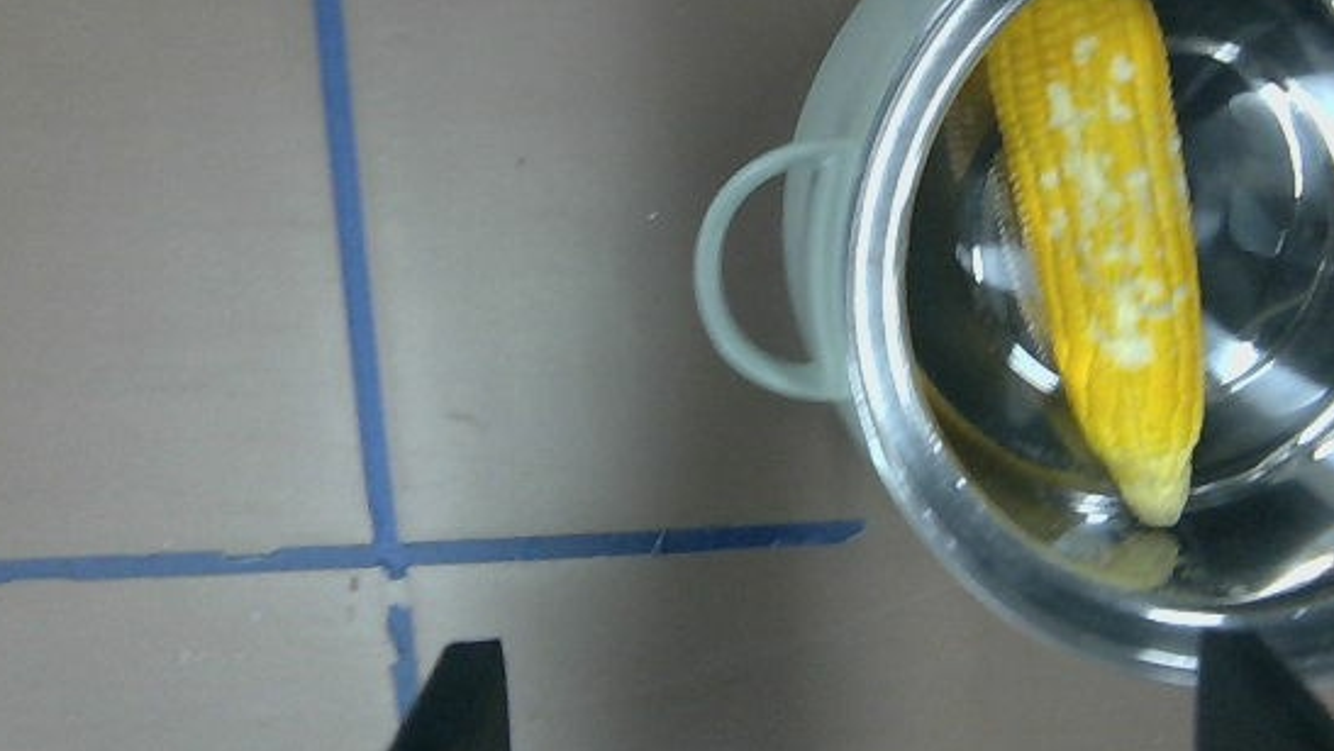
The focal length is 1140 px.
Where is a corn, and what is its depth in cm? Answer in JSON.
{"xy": [1076, 67], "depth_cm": 34.3}
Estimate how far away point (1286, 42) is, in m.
0.397
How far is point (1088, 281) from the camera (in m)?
0.355
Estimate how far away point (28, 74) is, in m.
0.413
